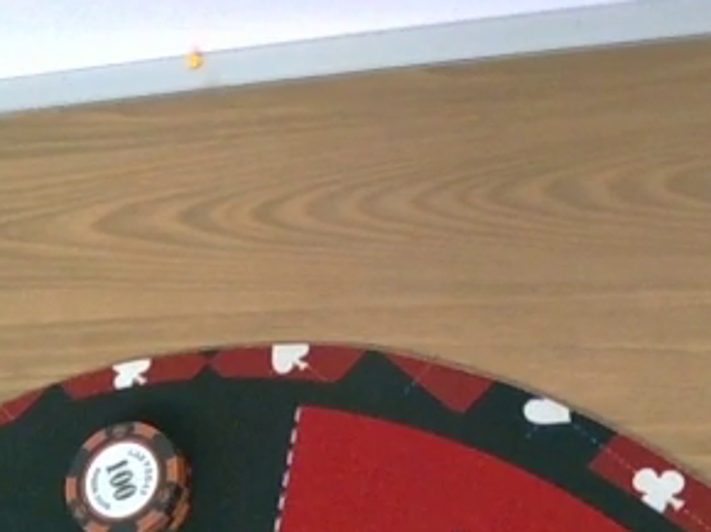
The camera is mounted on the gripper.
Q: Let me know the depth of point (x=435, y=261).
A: 345mm
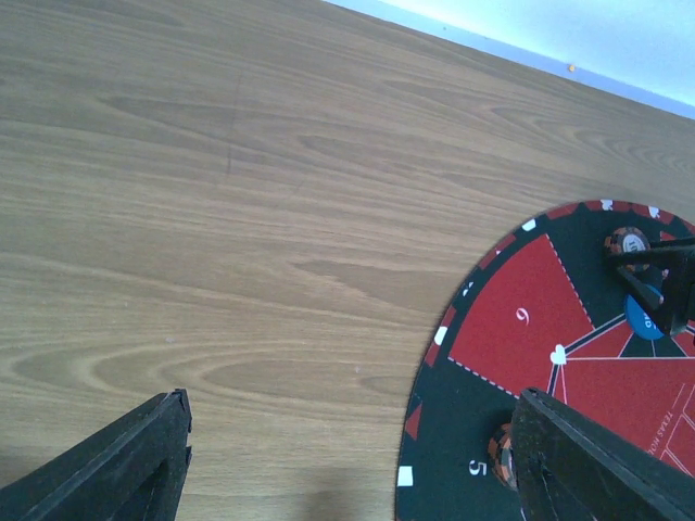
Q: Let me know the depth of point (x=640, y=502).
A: 56mm
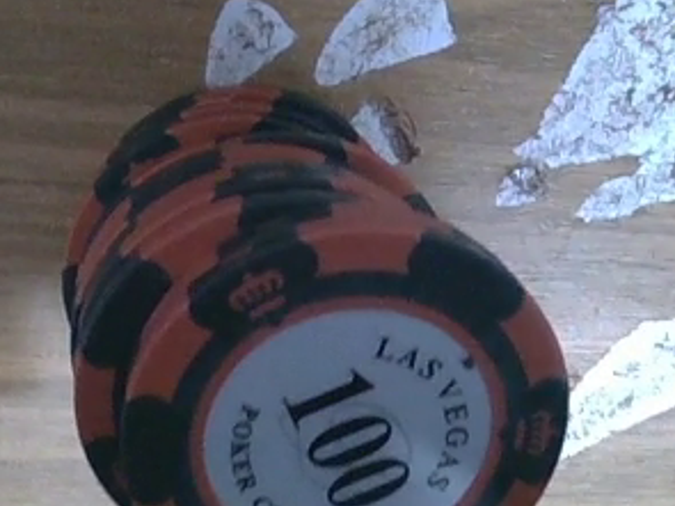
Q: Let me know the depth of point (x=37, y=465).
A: 120mm
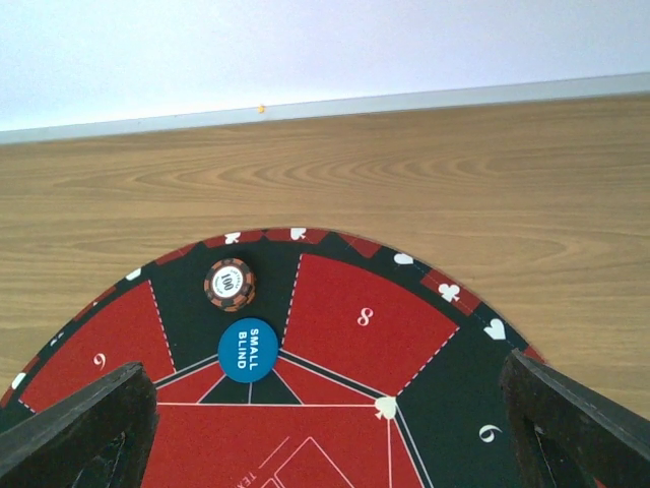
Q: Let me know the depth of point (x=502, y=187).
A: 321mm
